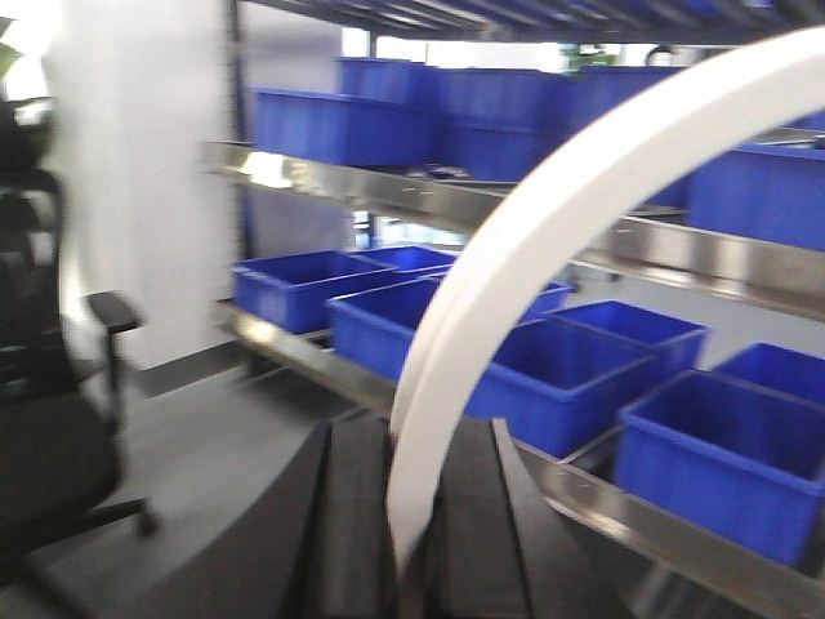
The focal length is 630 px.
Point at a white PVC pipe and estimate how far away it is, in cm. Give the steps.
Pixel: (542, 212)
Edge pixels: (394, 451), (767, 40)
Size in the image = sqrt((767 - 394)**2 + (451 - 40)**2) = 555 px
Actual size ~ 7.1 cm
Depth = focal length * actual size / size in the image = 630 * 7.1 / 555 = 8.1 cm
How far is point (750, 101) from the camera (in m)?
0.073
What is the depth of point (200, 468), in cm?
192.9
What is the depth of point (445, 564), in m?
0.073
